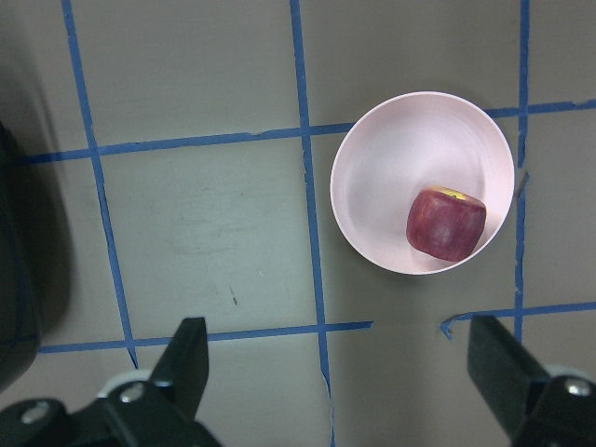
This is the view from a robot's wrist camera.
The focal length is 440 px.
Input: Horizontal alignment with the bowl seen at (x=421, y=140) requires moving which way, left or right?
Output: Right
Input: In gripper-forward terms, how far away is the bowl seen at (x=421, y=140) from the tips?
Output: Roughly 13.4 inches
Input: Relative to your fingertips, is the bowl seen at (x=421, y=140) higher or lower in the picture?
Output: Higher
